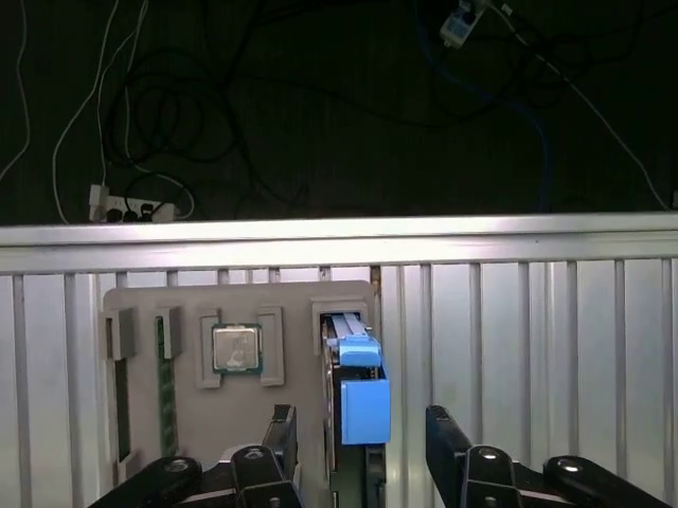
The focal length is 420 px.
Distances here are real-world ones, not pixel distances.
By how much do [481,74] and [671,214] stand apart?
0.982m

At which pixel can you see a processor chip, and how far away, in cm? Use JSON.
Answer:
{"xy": [234, 346], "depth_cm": 31.2}

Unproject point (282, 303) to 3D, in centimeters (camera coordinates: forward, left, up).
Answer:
(32.4, 4.4, -3.4)

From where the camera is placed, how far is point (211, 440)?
1.064ft

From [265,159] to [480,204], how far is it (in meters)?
0.619

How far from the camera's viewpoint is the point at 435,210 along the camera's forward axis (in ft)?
3.876

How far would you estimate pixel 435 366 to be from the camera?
0.337m

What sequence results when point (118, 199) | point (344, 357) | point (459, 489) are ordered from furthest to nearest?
point (118, 199) > point (344, 357) > point (459, 489)

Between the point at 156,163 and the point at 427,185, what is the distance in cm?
76.2

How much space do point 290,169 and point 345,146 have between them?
0.167 metres

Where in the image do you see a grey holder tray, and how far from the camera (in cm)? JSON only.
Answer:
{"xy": [191, 301], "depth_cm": 32.2}

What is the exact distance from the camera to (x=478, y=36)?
117.4 centimetres

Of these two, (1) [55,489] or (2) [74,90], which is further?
(2) [74,90]

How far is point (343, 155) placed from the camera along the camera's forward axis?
117.1cm

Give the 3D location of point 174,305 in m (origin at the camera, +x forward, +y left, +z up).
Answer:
(0.321, 0.126, -0.035)

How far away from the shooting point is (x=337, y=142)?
117.0 cm

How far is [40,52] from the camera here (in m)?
1.151

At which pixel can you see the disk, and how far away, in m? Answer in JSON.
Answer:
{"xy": [356, 385], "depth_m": 0.174}

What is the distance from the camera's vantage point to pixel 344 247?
13.14 inches

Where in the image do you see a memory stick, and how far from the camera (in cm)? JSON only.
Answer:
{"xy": [165, 392], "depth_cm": 30.7}

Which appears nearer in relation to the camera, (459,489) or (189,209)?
(459,489)
